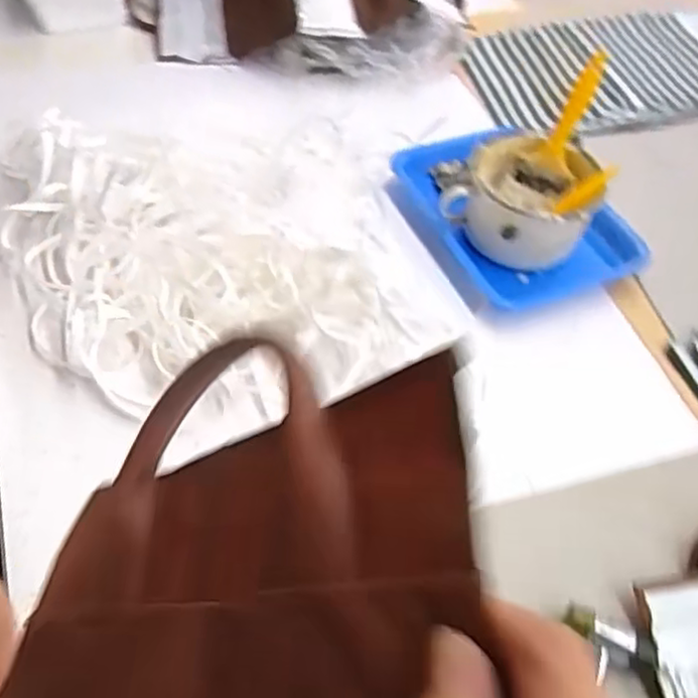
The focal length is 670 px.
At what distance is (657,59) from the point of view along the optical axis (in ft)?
3.689

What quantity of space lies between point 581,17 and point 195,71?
667 mm

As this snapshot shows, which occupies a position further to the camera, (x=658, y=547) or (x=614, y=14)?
(x=614, y=14)

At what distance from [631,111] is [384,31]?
1.273ft

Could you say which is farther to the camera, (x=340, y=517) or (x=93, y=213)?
(x=93, y=213)

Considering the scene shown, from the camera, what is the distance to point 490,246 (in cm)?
78.1

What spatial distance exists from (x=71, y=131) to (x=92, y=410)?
1.135 ft

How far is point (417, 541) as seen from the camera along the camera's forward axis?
17.6 centimetres

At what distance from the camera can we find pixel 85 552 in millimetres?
290

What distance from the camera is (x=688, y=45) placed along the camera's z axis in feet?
3.664

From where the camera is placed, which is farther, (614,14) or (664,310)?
(614,14)

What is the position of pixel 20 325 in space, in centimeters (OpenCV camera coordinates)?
(-33.4, -2.2, 67.7)

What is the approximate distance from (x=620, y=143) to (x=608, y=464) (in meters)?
0.533

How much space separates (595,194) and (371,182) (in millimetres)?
272

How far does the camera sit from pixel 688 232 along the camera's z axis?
0.844 m

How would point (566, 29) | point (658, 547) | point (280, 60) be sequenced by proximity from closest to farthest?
point (658, 547), point (280, 60), point (566, 29)

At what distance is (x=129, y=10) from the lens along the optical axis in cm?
109.7

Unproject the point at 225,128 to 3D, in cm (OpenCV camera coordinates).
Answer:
(-16.8, -29.5, 91.9)

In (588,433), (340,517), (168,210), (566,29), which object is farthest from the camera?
(566,29)

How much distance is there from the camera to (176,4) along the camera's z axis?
111.0 centimetres

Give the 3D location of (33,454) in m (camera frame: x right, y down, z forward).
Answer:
(-0.280, 0.095, 0.585)

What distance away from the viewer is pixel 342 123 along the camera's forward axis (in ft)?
3.012

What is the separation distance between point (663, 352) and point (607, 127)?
414mm
